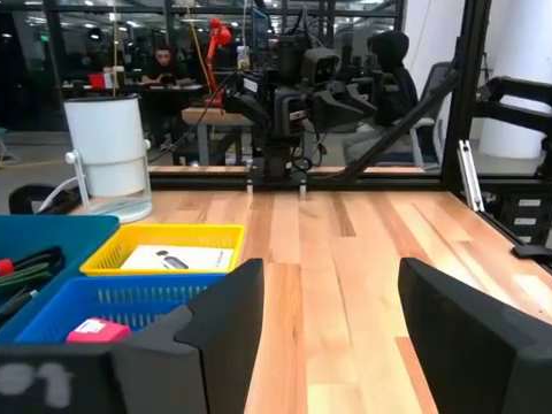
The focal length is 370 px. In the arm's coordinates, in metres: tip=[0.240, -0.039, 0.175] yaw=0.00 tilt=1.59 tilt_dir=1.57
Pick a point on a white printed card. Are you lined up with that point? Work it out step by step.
White printed card: pixel (170, 259)
Spot straight below the gripper: below the image
Gap right in the image ≈ -0.156 m
Gap up in the image ≈ 0.289 m
Image right, in the arm's axes = (cos(yaw), sin(yaw)) = (cos(0.00), sin(0.00)) = (1.000, 0.000)
Image up, in the arm's axes = (-sin(yaw), cos(yaw)) = (0.000, 1.000)
Move = gap right × image right + gap up × image up = -0.156 × (1.000, 0.000) + 0.289 × (0.000, 1.000) = (-0.156, 0.289) m
New position = tip + move = (0.240, -0.039) + (-0.156, 0.289) = (0.084, 0.250) m
Distance to move = √((-0.156)² + 0.289²) = 0.328 m
Lined up (within 0.02 m)? 0.328 ≥ 0.02, so no
